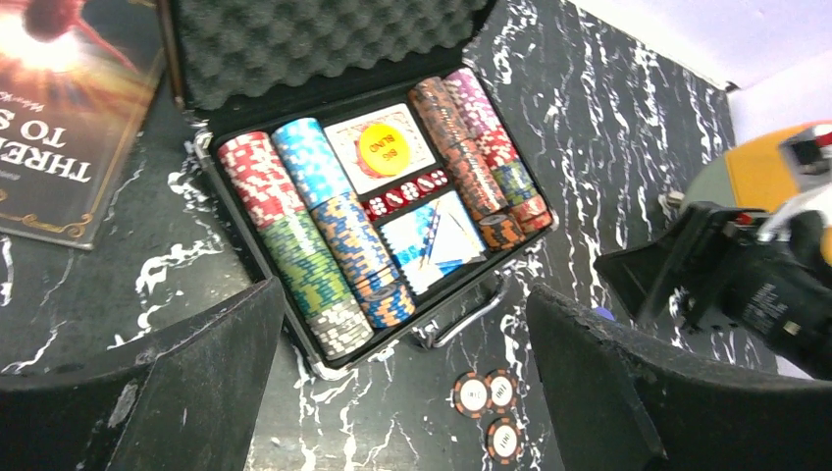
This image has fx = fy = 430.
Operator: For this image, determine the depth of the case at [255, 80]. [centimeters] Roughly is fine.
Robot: The range from the camera to the case at [255, 80] is 31 cm.
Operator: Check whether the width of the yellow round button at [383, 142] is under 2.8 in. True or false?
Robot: true
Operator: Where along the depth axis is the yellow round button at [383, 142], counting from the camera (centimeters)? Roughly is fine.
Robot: The depth of the yellow round button at [383, 142] is 37 cm.
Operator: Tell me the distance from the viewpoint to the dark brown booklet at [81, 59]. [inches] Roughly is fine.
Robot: Looking through the camera, the dark brown booklet at [81, 59] is about 12 in away.
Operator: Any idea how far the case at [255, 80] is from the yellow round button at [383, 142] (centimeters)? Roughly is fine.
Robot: The distance separating the case at [255, 80] and the yellow round button at [383, 142] is roughly 11 cm.
